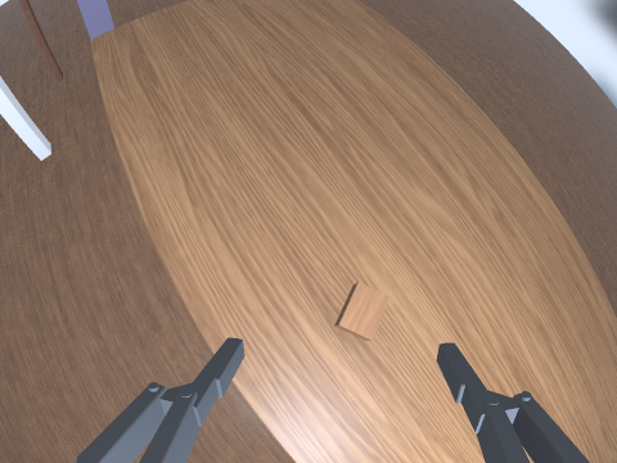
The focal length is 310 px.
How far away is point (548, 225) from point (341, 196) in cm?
43.4

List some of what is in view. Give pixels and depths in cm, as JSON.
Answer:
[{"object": "block", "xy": [363, 311], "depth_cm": 36.3}]

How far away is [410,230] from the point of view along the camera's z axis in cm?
44.1

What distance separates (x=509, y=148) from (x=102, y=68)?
2.853 ft

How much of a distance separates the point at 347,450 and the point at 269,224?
0.316 meters

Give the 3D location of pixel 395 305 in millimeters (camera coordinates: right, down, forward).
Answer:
(116, 100, 398)

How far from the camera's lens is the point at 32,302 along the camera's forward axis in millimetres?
899

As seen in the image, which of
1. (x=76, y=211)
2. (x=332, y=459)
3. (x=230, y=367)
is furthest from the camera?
(x=76, y=211)

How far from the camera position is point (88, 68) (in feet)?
4.366

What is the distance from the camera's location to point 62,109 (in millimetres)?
1217

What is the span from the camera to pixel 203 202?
0.414 m

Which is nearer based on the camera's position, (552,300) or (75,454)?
(552,300)

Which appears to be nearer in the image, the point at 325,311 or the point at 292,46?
the point at 325,311

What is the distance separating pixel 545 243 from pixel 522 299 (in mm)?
141

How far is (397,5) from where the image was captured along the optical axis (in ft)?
6.311

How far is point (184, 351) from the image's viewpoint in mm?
953

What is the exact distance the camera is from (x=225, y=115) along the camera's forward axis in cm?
47.0

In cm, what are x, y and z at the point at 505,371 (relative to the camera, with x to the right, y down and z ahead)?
(30.2, 21.9, 38.0)
